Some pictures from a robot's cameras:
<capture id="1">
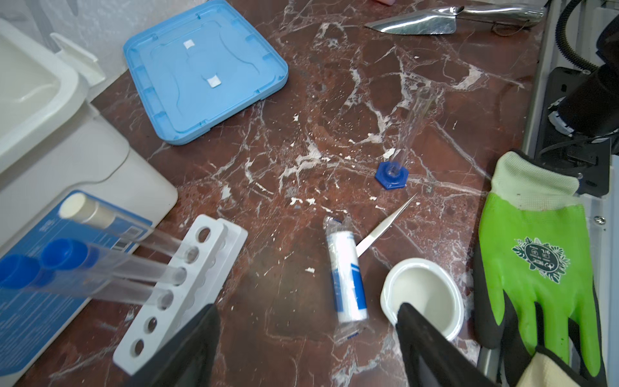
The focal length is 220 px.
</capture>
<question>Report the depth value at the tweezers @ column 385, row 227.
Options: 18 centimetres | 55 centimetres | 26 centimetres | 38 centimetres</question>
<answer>26 centimetres</answer>
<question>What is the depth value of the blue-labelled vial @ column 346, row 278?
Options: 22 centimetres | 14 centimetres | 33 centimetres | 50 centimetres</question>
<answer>22 centimetres</answer>
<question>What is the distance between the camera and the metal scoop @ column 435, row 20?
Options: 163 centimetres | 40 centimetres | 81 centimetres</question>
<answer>40 centimetres</answer>
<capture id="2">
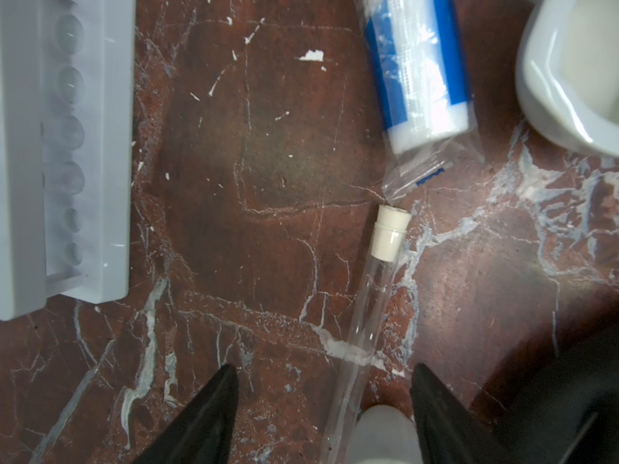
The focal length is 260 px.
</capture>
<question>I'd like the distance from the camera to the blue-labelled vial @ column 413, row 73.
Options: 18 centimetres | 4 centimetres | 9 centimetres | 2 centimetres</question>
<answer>9 centimetres</answer>
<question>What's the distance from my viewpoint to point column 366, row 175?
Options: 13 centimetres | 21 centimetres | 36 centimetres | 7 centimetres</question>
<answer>13 centimetres</answer>
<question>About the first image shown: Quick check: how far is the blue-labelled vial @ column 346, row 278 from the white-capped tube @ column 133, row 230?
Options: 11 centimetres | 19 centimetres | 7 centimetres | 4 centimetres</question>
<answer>19 centimetres</answer>
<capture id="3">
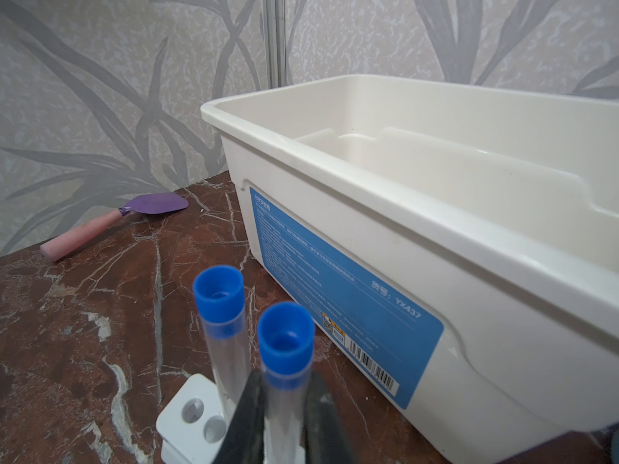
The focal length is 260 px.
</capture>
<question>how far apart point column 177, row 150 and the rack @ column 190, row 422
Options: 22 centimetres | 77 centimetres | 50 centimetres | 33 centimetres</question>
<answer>50 centimetres</answer>
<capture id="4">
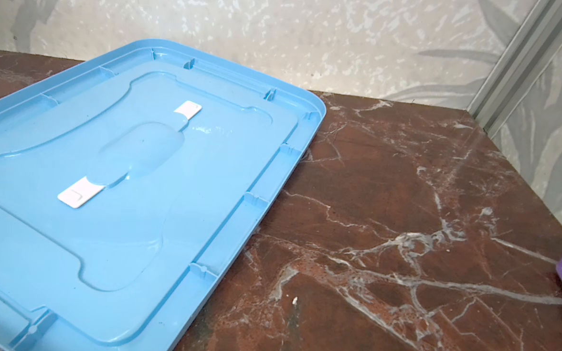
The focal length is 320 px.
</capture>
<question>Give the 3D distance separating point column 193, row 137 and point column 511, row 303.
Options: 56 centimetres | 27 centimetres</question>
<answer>27 centimetres</answer>
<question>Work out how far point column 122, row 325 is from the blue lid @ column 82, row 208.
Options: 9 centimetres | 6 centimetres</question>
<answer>9 centimetres</answer>
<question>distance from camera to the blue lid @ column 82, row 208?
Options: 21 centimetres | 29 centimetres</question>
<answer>21 centimetres</answer>
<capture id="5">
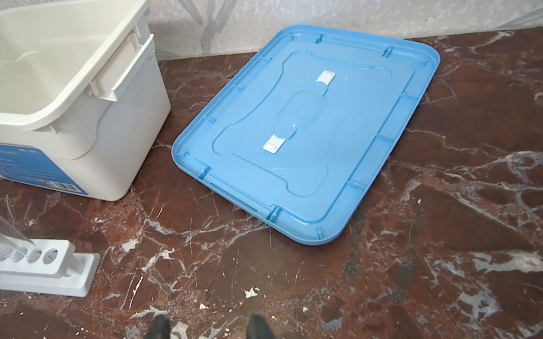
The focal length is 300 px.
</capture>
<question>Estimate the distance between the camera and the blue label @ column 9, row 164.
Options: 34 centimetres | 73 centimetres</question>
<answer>34 centimetres</answer>
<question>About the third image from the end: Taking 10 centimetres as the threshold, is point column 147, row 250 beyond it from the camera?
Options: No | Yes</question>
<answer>Yes</answer>
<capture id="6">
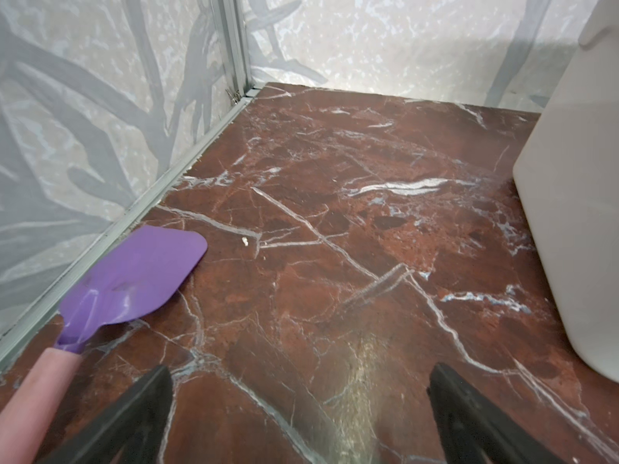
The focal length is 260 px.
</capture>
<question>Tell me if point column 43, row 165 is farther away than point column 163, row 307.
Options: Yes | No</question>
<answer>Yes</answer>
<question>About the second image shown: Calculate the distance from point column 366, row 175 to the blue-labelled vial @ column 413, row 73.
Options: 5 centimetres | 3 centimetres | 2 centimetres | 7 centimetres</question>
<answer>5 centimetres</answer>
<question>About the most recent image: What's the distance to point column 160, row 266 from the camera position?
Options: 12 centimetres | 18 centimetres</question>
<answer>18 centimetres</answer>
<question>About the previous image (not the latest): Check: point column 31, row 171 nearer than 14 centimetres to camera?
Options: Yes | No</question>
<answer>No</answer>
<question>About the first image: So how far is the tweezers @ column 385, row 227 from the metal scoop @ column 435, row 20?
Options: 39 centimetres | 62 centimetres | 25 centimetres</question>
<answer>39 centimetres</answer>
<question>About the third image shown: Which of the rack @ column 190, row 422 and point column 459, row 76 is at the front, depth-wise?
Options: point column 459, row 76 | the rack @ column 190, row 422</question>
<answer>the rack @ column 190, row 422</answer>
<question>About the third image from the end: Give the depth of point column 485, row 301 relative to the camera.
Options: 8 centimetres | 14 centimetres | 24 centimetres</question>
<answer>24 centimetres</answer>
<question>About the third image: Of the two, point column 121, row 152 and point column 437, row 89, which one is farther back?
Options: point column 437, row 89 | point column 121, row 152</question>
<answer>point column 121, row 152</answer>
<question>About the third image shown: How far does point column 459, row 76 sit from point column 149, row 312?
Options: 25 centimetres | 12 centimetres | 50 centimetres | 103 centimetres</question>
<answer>50 centimetres</answer>
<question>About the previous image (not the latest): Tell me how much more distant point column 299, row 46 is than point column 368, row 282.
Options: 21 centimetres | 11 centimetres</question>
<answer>21 centimetres</answer>
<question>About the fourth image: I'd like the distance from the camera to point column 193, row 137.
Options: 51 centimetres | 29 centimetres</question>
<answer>29 centimetres</answer>
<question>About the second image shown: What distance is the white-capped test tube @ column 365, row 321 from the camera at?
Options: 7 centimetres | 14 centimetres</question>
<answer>14 centimetres</answer>
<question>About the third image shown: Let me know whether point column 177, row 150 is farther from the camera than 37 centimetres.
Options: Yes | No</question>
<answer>Yes</answer>
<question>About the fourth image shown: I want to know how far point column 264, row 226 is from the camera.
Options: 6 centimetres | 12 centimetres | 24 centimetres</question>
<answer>24 centimetres</answer>
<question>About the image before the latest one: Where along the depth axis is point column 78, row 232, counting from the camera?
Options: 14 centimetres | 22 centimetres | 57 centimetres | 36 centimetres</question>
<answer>36 centimetres</answer>
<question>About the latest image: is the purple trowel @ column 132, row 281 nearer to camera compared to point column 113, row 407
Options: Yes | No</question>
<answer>No</answer>
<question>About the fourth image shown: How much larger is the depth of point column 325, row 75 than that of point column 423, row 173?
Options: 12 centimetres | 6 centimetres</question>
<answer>12 centimetres</answer>
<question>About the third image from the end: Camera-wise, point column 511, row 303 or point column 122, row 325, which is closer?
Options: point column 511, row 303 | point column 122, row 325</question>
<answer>point column 122, row 325</answer>
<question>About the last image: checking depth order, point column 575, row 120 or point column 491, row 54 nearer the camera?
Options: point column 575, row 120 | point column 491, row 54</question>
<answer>point column 575, row 120</answer>
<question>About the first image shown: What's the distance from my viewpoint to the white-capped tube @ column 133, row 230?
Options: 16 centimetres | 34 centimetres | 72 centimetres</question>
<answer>16 centimetres</answer>
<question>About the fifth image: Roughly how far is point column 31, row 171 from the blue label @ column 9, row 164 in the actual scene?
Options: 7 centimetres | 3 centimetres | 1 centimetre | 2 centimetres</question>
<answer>3 centimetres</answer>
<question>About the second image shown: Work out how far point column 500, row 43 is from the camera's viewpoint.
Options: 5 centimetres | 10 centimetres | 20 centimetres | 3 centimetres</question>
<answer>10 centimetres</answer>
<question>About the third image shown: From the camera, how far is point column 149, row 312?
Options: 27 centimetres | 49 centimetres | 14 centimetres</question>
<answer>27 centimetres</answer>
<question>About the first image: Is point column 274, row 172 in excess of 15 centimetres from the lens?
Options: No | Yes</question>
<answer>Yes</answer>
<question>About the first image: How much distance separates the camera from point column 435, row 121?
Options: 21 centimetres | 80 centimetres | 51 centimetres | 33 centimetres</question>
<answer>33 centimetres</answer>
